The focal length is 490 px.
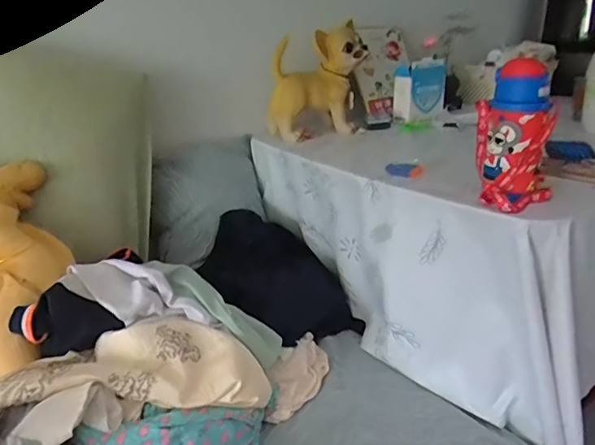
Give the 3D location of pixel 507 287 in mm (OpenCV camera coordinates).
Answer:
(296, 92, 686)

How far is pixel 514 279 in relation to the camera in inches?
26.48

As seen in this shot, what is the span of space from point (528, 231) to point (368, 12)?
3.463ft

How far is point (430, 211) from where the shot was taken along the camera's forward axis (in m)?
0.722

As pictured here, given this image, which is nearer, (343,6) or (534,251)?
(534,251)

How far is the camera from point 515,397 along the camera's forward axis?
0.757 meters

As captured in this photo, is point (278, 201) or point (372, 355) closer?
point (372, 355)

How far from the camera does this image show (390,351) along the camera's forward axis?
0.858 m

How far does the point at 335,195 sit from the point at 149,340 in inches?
16.37

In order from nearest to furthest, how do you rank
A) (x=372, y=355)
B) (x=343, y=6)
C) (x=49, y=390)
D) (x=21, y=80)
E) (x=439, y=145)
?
(x=49, y=390)
(x=21, y=80)
(x=372, y=355)
(x=439, y=145)
(x=343, y=6)

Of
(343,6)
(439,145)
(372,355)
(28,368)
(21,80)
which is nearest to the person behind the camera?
(28,368)

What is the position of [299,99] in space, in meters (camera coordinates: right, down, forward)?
(0.005, -0.273, 1.082)

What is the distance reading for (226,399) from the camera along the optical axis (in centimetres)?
68.3

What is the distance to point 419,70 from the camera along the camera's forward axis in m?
1.219

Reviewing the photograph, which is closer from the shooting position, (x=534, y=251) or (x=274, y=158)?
(x=534, y=251)

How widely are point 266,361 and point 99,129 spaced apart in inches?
19.77

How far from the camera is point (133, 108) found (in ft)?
2.984

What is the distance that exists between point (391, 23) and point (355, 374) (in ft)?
3.499

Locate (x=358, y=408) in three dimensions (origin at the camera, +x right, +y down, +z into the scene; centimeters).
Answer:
(9.8, 29.6, 77.5)

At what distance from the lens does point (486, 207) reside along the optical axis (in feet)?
2.192

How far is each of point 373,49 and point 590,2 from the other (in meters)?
0.676

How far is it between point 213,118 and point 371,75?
1.440 ft

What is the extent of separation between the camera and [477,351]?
76.7cm
